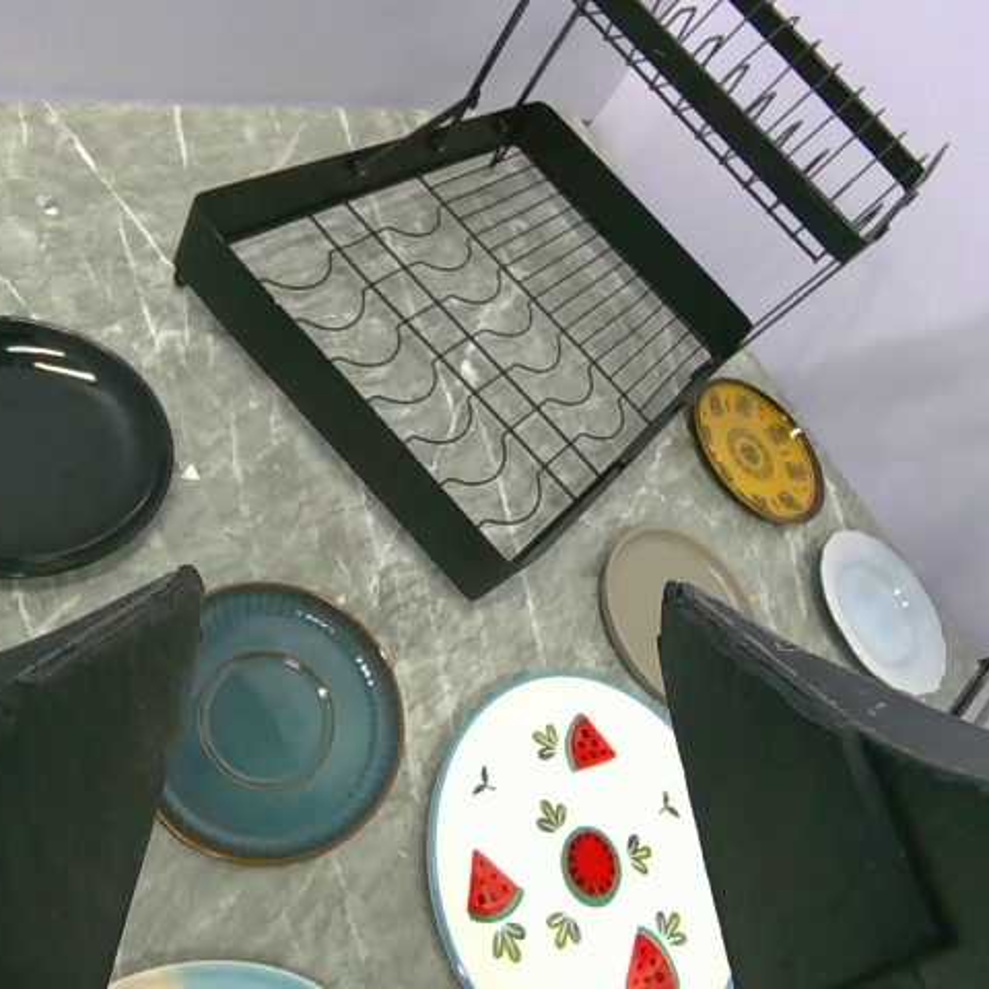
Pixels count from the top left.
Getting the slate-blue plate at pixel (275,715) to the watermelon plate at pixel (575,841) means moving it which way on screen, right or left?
right
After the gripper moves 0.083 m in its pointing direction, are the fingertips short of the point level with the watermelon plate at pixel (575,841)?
no
